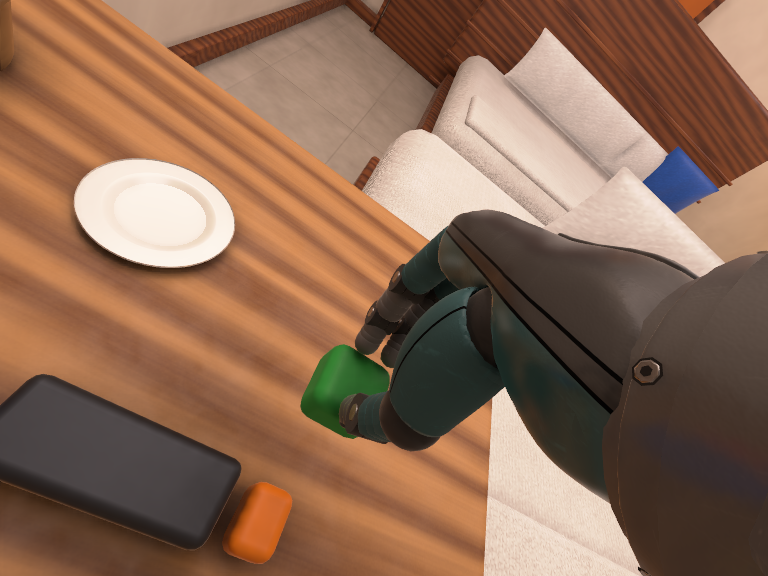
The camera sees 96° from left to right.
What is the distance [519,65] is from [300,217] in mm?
2601

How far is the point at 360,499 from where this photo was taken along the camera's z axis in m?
0.288

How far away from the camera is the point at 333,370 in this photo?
0.181m

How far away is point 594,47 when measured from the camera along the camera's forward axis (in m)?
2.467

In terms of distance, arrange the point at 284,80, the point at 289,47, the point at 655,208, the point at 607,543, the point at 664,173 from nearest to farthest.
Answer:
the point at 607,543 < the point at 655,208 < the point at 284,80 < the point at 289,47 < the point at 664,173

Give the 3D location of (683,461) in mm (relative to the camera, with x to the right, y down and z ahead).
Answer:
(33, 19, 38)

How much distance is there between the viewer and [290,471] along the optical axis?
0.270 m

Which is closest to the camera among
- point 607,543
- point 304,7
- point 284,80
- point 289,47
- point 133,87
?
point 133,87

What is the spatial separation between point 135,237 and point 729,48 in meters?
4.059

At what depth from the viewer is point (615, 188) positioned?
3.596ft

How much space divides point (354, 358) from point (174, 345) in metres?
0.167

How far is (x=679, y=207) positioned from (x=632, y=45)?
3.942 ft

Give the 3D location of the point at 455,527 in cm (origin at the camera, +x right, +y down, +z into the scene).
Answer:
(6.6, 22.2, 32.1)

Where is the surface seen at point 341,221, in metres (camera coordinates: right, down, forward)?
(-0.054, -0.085, 0.443)

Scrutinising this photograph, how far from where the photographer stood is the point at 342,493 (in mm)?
283

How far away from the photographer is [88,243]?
0.272 m

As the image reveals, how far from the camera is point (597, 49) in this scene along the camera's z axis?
247.0 cm

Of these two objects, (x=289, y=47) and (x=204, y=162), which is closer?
(x=204, y=162)

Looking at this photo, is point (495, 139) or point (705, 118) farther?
point (705, 118)

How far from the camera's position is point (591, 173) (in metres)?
2.537

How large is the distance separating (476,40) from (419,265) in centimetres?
315.1

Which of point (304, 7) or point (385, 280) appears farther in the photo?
point (304, 7)

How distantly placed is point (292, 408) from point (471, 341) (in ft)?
0.810
